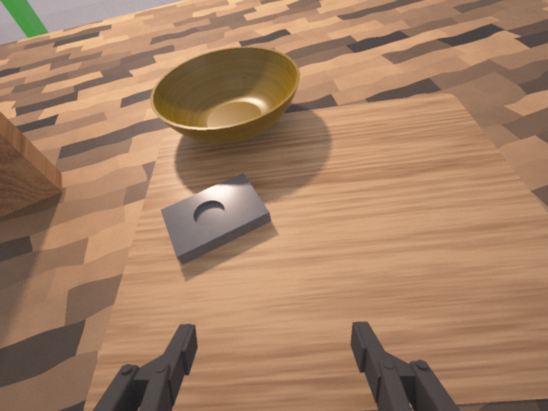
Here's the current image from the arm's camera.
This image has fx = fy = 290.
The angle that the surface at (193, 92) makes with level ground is 49°.
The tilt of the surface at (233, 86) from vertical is 48°.
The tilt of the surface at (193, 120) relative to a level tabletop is 35°.
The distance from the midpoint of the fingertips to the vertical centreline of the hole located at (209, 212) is 4.6 inches.
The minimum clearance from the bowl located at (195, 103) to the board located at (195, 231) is 1.4 inches.
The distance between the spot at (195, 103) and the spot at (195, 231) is 7.4 inches.
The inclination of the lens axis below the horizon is 52°.
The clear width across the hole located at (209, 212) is 1.1 inches.
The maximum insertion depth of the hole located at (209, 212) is 0.2 inches.
